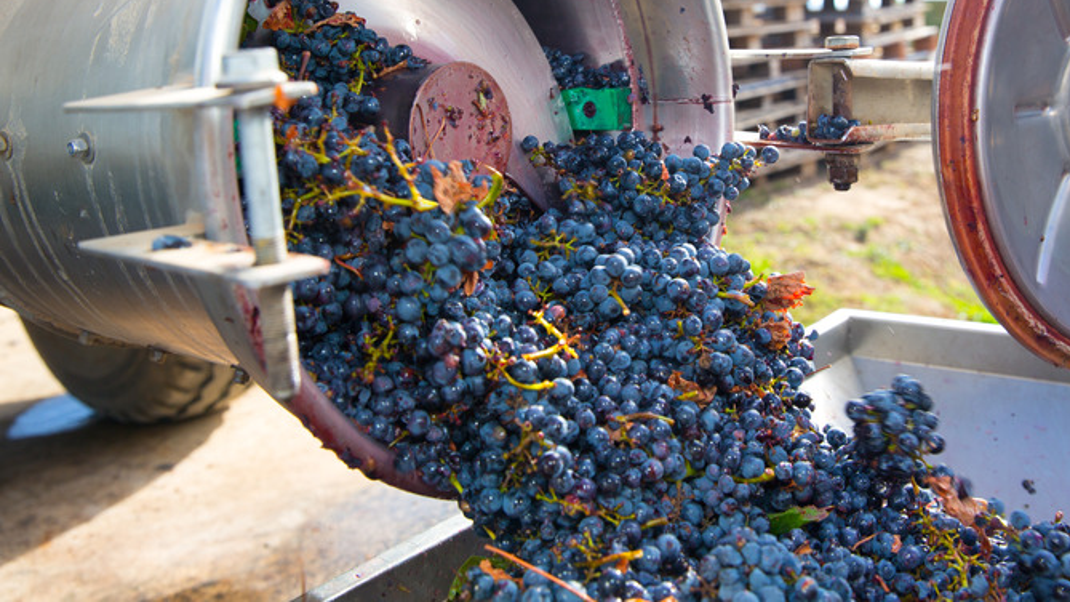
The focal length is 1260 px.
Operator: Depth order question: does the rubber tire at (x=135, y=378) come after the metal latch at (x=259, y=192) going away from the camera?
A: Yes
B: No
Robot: A
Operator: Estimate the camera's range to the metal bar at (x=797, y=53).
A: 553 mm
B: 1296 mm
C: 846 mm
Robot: B
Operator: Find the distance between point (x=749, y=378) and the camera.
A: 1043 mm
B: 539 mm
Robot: A
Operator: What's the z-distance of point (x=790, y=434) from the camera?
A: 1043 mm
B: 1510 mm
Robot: A
